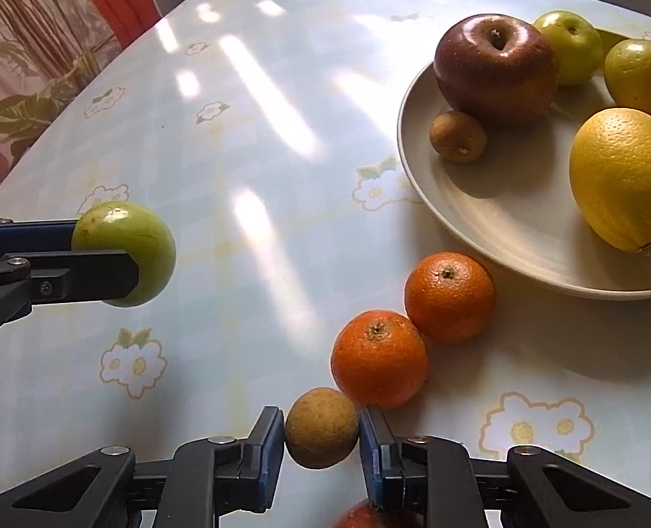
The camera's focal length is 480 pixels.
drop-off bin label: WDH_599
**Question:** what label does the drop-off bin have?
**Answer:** WDH_599

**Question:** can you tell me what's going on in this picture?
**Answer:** two dark grippers are each holding a piece of fruit over a table with a floral cloth, with more fruit on the table and on a plate.

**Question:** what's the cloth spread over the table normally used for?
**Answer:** covering and protecting the table

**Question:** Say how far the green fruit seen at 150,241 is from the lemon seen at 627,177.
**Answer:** 7.7 inches

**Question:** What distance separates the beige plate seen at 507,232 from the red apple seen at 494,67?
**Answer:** 3.2 inches

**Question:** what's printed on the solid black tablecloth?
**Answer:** the tablecloth isn't black, it's pale blue and white with flowers printed on it.

